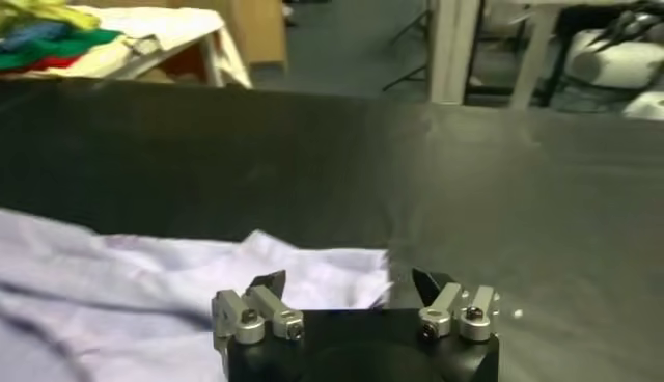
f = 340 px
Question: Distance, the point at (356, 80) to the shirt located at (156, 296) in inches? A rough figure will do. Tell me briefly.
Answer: 100 inches

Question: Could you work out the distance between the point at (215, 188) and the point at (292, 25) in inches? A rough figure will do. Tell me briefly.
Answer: The distance is about 155 inches.

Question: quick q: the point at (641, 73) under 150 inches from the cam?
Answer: Yes.

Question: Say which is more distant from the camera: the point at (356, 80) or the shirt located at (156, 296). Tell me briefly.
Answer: My answer is the point at (356, 80).

